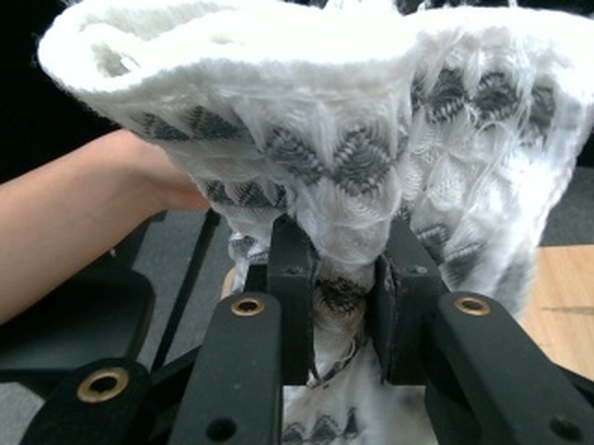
* **the point at (34,275) distance from viewpoint (centimetres):** 25.8
* **z offset the forearm at pixel (23,251) from the point at (520,67) (centimetres):** 16.9
* **the point at (336,397) depth value (centimetres):** 9.7
* **the point at (424,134) rearward offset from the knit at pixel (357,112) (centimetres):** 2.2
* **depth to the point at (498,127) (centimetres):** 8.3
* **camera depth of the point at (427,256) (centimetres):** 7.9
* **real distance the knit at pixel (357,112) to the point at (34,275) (centimetres):** 26.8
